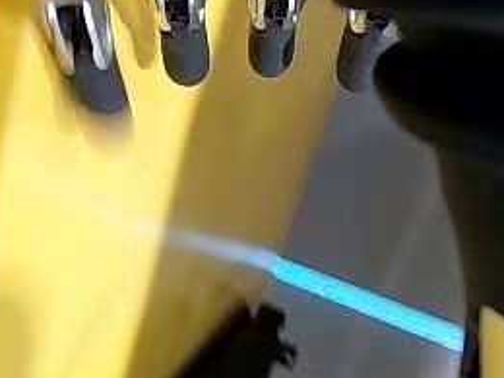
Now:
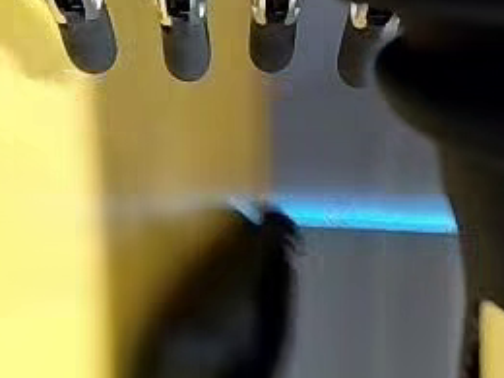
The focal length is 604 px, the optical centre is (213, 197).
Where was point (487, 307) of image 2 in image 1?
on the gripper
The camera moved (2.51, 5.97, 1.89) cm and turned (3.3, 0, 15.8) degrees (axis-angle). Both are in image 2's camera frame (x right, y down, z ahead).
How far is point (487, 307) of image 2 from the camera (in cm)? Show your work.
Same point in image 1: it moves with the camera, so can't triangulate
Estimated depth ≈ 6.5 cm
